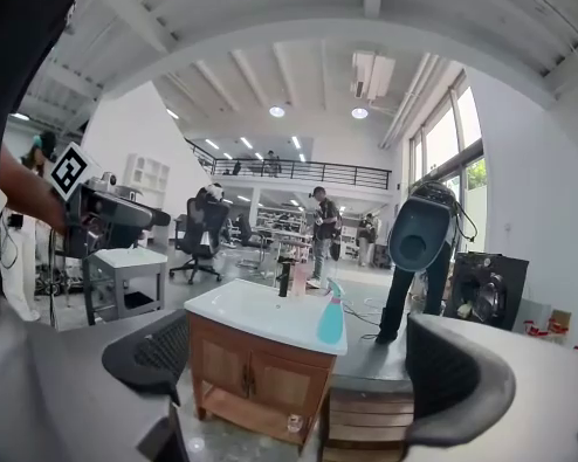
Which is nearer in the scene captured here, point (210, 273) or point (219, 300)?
point (219, 300)

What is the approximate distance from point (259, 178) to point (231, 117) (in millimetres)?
3923

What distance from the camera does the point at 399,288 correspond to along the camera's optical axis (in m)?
1.26

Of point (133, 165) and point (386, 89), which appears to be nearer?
point (133, 165)

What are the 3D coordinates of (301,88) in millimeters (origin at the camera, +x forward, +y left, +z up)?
(6188, -502, 5989)

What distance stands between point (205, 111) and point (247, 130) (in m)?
2.81

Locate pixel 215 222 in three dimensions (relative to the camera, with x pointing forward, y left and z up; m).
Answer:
(2.241, 0.966, 0.105)

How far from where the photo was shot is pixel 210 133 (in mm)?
8521

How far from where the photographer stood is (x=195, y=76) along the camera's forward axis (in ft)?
18.17

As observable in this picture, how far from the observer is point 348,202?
24.758ft

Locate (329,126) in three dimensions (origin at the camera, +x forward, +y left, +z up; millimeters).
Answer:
(7357, -1865, 4823)

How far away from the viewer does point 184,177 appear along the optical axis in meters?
4.95

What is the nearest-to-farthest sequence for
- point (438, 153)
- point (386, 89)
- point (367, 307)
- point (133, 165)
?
point (367, 307) → point (133, 165) → point (438, 153) → point (386, 89)

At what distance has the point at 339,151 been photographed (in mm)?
7332

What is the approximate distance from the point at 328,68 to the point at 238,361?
7595 mm

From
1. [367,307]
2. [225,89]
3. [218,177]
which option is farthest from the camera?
[218,177]

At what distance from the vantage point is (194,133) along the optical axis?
872.5 centimetres

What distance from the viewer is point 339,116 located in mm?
7182

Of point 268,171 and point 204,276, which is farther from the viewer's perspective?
point 268,171

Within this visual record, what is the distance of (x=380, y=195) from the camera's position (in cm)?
675.1

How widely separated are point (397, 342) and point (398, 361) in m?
0.33

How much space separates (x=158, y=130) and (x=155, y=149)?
506 millimetres

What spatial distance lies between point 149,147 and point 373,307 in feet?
18.52
